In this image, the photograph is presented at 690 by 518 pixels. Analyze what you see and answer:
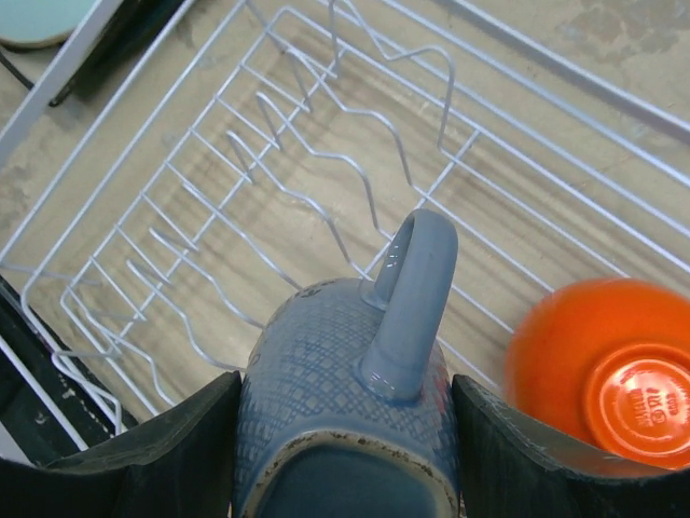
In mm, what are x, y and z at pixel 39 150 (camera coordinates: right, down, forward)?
(-268, -95, 415)

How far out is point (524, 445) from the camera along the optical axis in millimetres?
83

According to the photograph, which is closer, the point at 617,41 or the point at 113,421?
the point at 617,41

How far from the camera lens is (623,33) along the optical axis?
0.938 ft

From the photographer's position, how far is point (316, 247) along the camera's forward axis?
0.325m

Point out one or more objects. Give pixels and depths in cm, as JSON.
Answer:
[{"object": "orange bowl", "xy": [635, 372], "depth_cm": 18.4}, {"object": "small grey cup", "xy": [349, 399], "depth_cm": 9.5}]

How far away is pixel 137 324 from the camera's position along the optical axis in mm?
358

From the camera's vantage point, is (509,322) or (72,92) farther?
(72,92)

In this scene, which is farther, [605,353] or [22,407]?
[22,407]

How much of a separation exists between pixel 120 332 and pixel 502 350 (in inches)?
11.04

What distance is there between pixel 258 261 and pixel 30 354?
0.208m

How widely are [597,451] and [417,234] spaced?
61mm

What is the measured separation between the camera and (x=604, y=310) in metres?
0.205

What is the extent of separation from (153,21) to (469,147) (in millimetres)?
267

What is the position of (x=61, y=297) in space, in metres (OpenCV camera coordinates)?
(-0.228, 0.031, 0.379)

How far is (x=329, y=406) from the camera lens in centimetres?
9.3

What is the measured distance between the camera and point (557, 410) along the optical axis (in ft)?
0.657

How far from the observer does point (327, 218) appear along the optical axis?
324 mm
